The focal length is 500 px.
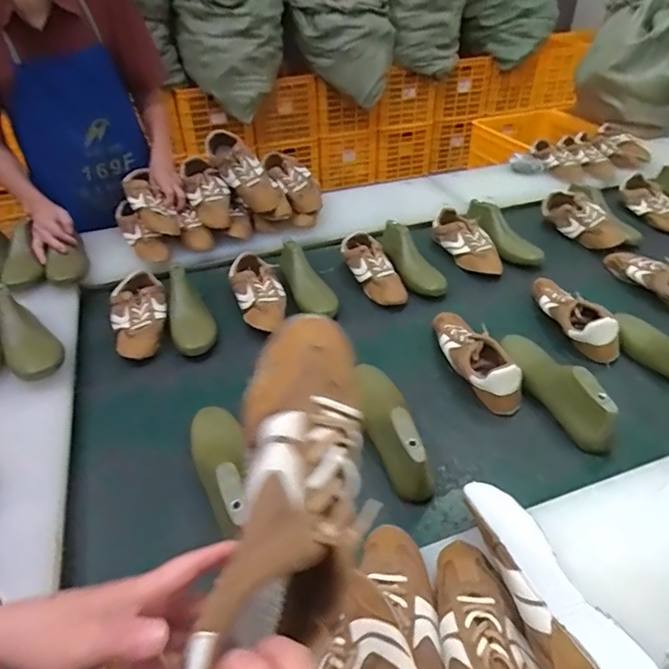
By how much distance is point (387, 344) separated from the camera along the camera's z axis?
1.014m

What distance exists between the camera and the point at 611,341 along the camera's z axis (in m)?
0.927

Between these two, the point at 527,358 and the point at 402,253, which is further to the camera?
the point at 402,253

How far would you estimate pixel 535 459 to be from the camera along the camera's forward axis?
0.774 metres

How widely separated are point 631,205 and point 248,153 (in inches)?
42.72

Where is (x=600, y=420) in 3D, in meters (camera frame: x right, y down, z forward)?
(0.395, 0.128, 0.748)

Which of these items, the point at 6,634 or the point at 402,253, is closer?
the point at 6,634

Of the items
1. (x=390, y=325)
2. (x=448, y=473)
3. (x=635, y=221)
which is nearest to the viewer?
(x=448, y=473)

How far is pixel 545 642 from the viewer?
1.525 ft

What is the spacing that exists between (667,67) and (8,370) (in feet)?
7.503

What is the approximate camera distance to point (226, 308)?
3.492 feet

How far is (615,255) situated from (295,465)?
1154 mm

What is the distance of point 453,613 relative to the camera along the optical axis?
1.654 ft

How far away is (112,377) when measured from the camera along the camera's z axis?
36.22 inches

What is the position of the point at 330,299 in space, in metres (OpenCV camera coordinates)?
(-0.007, -0.074, 1.069)

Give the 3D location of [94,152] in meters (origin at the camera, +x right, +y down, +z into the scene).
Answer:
(-0.591, -0.450, 1.244)

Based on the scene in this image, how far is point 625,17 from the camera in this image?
1.967 metres

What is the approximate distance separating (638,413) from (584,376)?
0.140m

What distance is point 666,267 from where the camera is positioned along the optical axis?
1085mm

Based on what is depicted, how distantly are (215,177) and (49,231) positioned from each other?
39.3 cm

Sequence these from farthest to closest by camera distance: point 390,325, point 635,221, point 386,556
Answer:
1. point 635,221
2. point 390,325
3. point 386,556

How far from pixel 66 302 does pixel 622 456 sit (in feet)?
3.440

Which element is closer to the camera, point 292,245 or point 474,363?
point 474,363
